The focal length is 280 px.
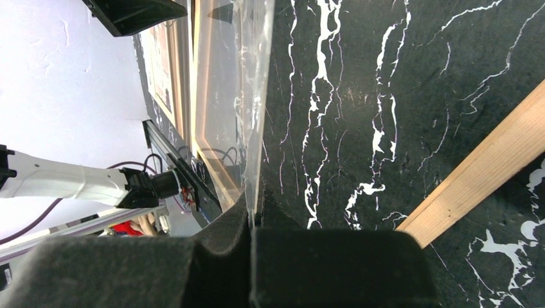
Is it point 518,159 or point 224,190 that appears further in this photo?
point 224,190

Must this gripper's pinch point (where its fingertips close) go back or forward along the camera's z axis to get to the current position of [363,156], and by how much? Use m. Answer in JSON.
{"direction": "forward", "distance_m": 0.056}

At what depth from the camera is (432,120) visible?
15.8 cm

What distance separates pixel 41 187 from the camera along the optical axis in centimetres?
45.8

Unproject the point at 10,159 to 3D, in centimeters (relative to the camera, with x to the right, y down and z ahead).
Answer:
(-40.8, 0.4, 42.9)

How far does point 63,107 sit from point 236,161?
0.65 meters

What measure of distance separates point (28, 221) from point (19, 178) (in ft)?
1.79

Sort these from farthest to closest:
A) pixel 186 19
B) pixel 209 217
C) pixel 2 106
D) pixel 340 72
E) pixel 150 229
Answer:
1. pixel 150 229
2. pixel 2 106
3. pixel 209 217
4. pixel 186 19
5. pixel 340 72

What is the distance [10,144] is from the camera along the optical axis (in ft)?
2.37

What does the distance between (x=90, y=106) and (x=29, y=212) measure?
1.211ft

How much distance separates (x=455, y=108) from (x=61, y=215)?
3.527 ft

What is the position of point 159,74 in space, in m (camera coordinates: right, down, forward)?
(-0.245, -0.179, 0.598)

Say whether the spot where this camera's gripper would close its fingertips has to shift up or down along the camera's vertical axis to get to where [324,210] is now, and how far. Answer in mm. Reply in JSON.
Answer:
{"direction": "down", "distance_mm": 33}

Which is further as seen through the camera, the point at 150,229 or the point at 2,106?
the point at 150,229

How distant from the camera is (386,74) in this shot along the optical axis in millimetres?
173

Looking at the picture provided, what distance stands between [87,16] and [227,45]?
0.61m

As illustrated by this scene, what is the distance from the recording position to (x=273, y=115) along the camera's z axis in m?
0.29

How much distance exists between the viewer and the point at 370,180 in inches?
8.10

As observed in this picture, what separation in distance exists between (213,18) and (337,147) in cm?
23.1

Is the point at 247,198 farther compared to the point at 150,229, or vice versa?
the point at 150,229

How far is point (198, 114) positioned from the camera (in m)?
0.46

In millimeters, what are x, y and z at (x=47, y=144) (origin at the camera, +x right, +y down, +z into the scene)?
(-627, -36, 767)

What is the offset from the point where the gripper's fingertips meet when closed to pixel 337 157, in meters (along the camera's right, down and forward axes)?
(0.060, -0.017, 0.078)

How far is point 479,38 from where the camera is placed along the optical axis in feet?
0.43

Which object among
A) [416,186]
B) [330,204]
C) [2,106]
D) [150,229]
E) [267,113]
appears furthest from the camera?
[150,229]

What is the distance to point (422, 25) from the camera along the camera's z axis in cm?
14.9

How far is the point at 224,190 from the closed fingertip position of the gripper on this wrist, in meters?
0.31
